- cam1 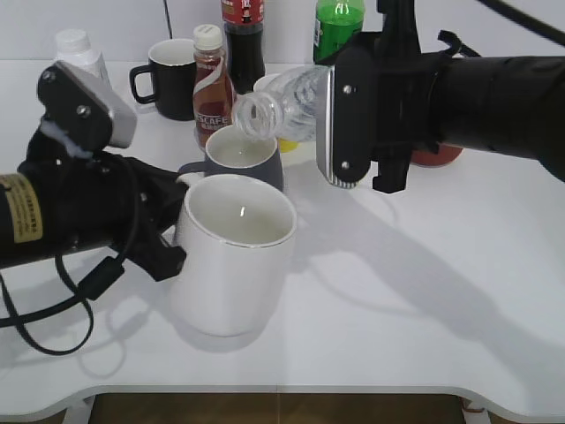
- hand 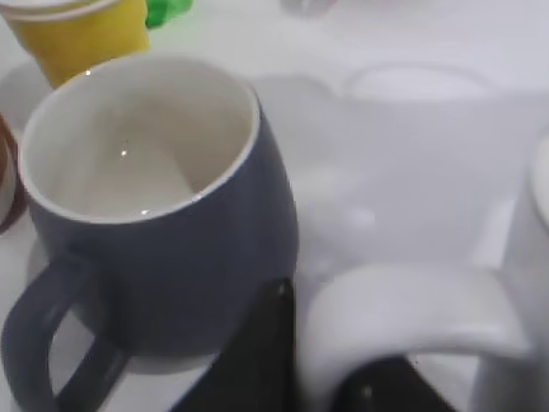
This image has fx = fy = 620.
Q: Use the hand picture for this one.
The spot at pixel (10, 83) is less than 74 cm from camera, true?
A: Yes
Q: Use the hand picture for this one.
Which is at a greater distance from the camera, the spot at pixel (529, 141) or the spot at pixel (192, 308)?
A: The spot at pixel (529, 141)
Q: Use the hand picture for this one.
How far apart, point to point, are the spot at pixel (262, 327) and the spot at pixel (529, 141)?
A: Around 22.8 cm
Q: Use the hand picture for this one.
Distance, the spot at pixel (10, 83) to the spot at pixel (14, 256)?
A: Around 13.0 cm
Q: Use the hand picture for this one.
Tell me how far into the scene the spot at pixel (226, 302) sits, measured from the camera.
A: Around 21.0 cm
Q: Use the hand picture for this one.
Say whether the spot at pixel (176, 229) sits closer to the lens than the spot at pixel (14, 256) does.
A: Yes
